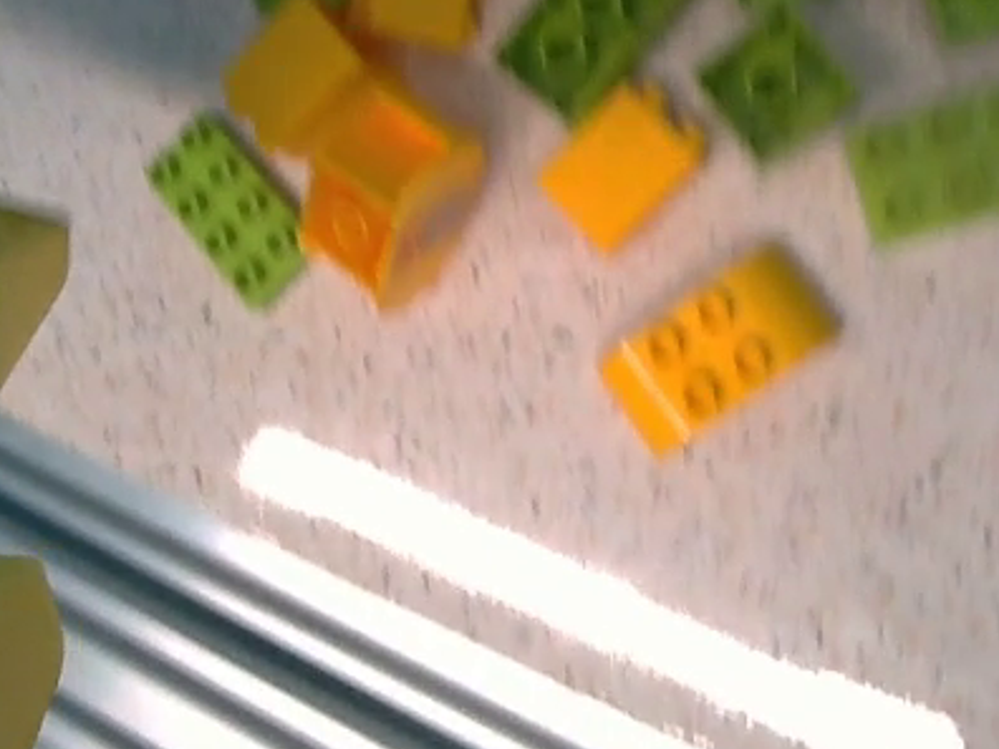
The hand-frame displacement from the fingertips to the aluminium rail is 94 mm to the left, 204 mm down and 154 mm forward.
